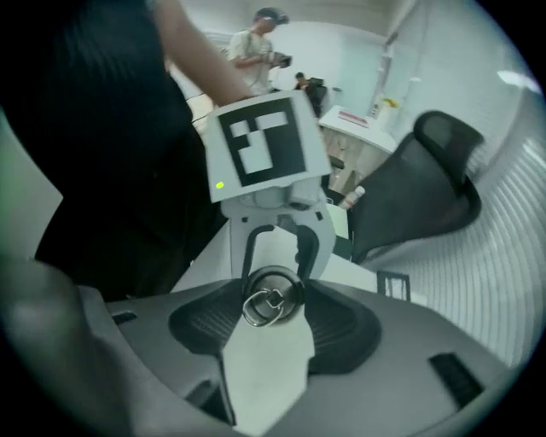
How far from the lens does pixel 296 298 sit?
101 mm

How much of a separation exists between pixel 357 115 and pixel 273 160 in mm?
1491

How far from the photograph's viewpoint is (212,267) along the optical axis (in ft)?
0.778

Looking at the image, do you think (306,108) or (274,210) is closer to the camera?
(306,108)

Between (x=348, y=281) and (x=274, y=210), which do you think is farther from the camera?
(x=348, y=281)

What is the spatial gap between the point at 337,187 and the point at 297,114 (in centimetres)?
114.8

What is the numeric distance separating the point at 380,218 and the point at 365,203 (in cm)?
14.4

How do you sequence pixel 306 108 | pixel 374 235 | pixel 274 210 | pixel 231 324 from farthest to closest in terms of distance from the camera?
pixel 374 235 > pixel 274 210 > pixel 306 108 > pixel 231 324

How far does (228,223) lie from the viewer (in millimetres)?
289

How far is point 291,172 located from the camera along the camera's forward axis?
10.4 centimetres

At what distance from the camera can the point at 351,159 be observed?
821 mm

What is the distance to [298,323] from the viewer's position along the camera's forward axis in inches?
7.45

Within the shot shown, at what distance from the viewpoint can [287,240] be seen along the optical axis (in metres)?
0.279

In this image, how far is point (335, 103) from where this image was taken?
6.692 ft

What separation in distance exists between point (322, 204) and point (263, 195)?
0.214 feet

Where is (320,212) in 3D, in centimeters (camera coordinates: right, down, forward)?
(5.3, -0.5, 13.7)

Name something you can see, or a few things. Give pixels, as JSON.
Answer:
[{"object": "metal ring", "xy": [270, 306]}]

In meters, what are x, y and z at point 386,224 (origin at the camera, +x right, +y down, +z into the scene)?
(0.434, 0.028, 0.399)
